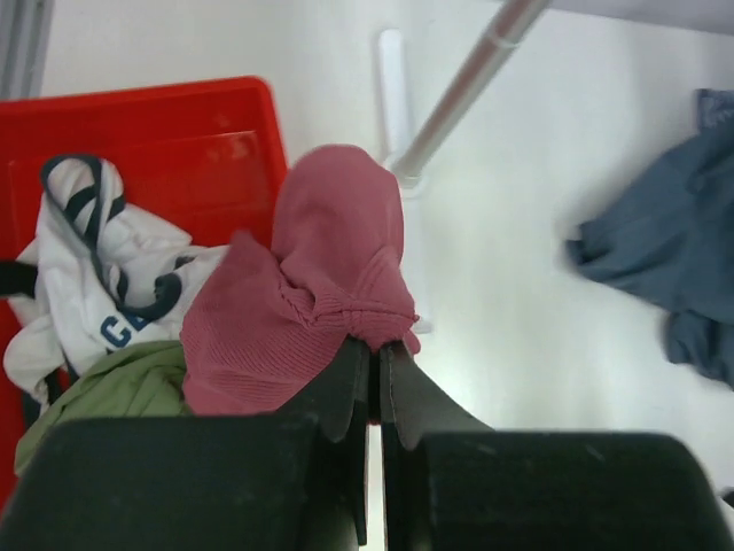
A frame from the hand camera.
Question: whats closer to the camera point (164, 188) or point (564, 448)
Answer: Point (564, 448)

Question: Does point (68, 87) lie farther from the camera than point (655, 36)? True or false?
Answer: False

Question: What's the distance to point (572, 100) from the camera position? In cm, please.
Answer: 58.8 centimetres

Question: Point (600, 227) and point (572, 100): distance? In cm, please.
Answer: 20.1 centimetres

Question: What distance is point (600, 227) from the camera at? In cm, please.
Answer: 49.7 centimetres

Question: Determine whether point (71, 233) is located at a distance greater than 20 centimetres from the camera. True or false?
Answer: True

